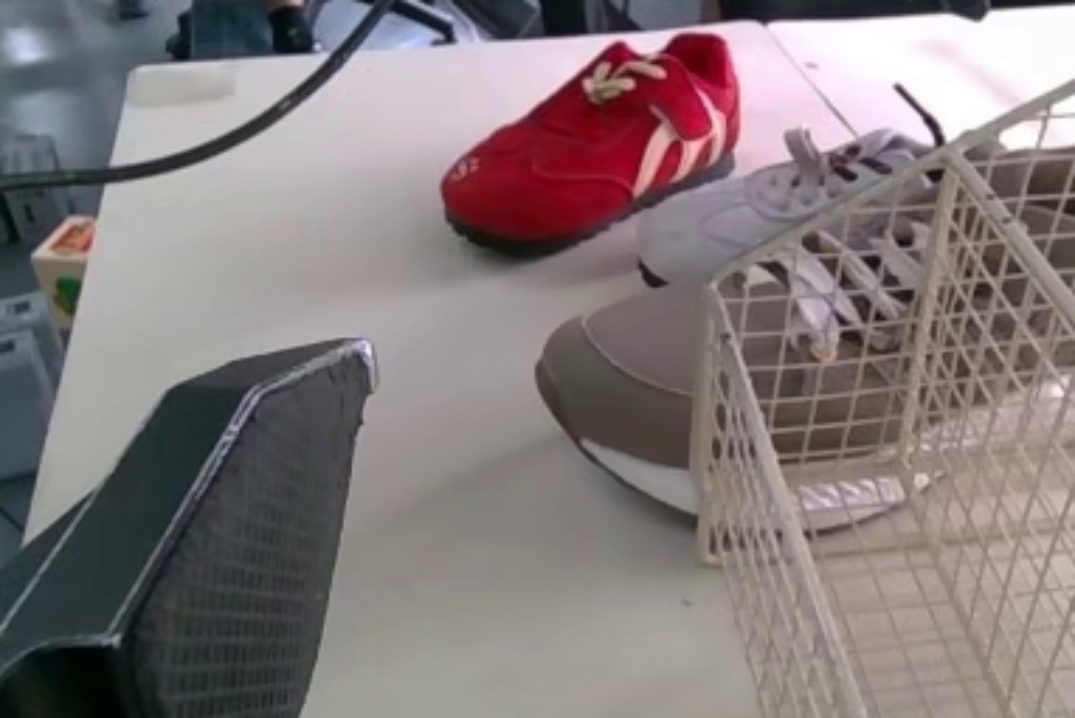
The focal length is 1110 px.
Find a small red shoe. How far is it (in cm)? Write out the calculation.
Position in the image: (640, 130)
Edge pixels: (566, 87), (624, 215)
Size in the image = √((624 - 566)² + (215 - 87)²) = 141 px
Actual size ≈ 6.8 cm
Depth = focal length · actual size / size in the image = 1110 · 6.8 / 141 = 53.5 cm
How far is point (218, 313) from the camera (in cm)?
45.3
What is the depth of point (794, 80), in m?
0.650
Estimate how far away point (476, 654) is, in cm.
32.4
